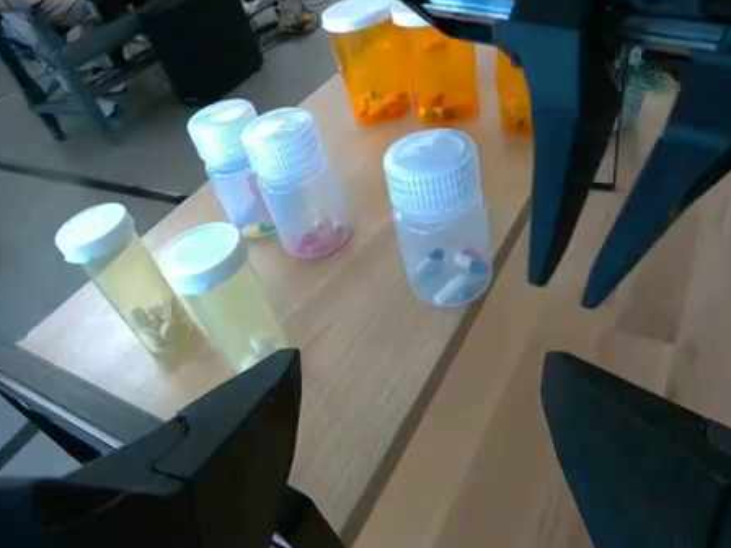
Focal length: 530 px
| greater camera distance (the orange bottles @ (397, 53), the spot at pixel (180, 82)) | spot at pixel (180, 82) |
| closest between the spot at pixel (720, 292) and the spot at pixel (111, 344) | spot at pixel (111, 344) |
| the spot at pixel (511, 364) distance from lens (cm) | 36 |
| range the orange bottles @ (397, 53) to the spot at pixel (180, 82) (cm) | 324 |
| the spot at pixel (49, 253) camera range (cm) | 239 |
